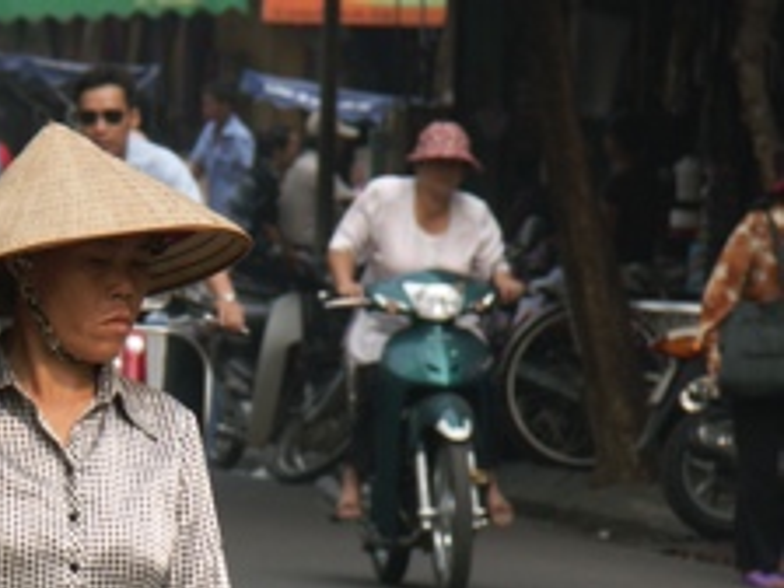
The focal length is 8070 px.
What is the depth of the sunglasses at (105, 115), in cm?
2526.5
